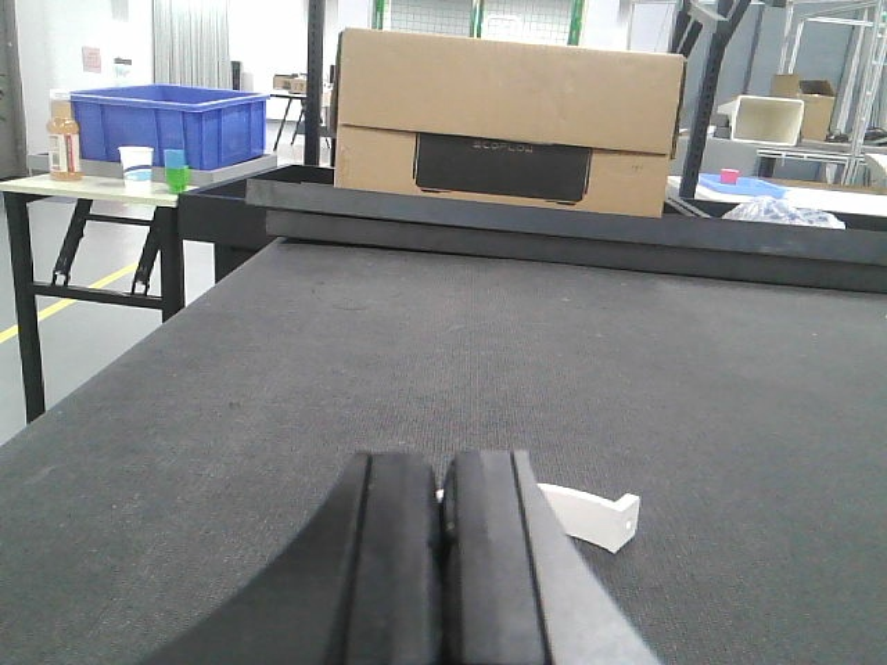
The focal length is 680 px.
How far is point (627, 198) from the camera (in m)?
0.96
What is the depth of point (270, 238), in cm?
132.6
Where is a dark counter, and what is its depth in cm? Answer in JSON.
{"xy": [417, 348], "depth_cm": 63.5}
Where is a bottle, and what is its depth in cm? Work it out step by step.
Pixel: (64, 139)
Opposite edges: (62, 90), (65, 178)
Span in the image = √((65 − 62)² + (178 − 90)²) = 88 px
Actual span ≈ 18.1 cm
Distance = focal length × actual span / span in the image = 680 × 18.1 / 88 = 139.9 cm
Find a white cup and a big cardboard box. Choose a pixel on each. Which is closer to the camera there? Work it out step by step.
White cup: at (136, 164), depth ≈ 141.2 cm
Big cardboard box: at (506, 118), depth ≈ 93.0 cm
Compare the depths: 93.0 < 141.2
Closer: big cardboard box
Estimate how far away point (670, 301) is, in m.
0.83
